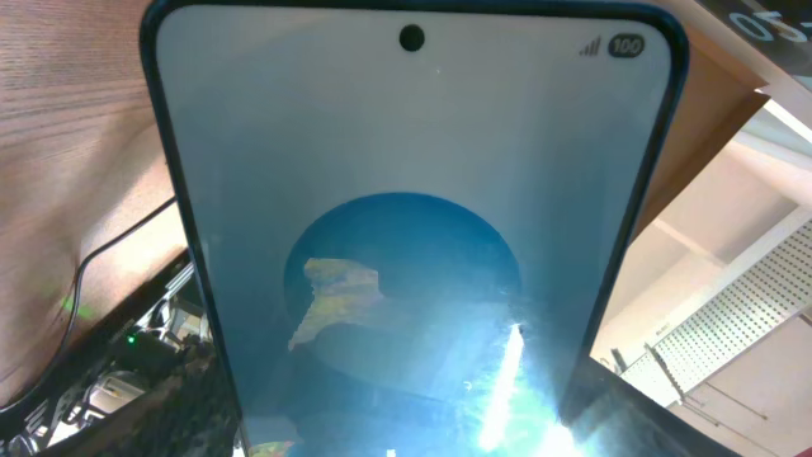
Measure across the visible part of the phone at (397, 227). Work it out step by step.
True size ≈ 7.8 cm
Edge pixels: (185, 227), (632, 227)
Apparent size = 632 - 185 = 447 px
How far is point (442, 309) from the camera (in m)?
0.079
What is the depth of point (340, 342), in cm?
8.3
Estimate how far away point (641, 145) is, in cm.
6.4
